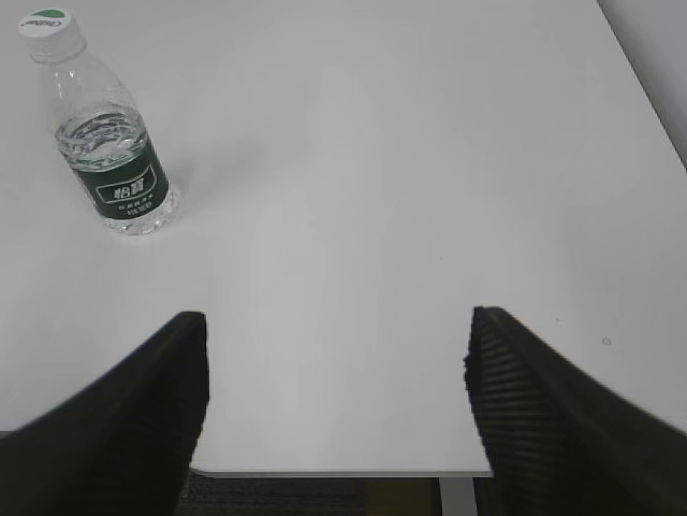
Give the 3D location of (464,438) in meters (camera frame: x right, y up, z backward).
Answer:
(0.073, -0.124, -0.329)

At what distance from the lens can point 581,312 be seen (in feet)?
1.25

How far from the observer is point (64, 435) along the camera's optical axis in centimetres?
7.3

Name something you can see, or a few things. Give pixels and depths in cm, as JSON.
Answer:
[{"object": "cap", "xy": [48, 26], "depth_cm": 30.8}]

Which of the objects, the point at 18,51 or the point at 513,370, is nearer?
the point at 513,370

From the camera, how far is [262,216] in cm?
43.7

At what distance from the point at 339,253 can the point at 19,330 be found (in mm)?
235

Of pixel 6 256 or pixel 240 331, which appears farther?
pixel 6 256

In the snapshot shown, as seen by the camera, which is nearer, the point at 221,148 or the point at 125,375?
the point at 125,375

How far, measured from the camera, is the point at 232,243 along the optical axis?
421 millimetres

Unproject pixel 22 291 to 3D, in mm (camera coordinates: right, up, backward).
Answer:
(-242, -40, -396)

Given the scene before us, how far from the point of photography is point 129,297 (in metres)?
0.39

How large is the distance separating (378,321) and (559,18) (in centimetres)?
44.0

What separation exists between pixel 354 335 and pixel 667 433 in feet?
1.00

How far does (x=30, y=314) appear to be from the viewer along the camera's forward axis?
0.38 metres

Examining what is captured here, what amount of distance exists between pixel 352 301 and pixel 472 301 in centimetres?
8.8

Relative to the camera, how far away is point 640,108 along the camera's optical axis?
1.669 feet

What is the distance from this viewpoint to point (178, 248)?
1.372ft
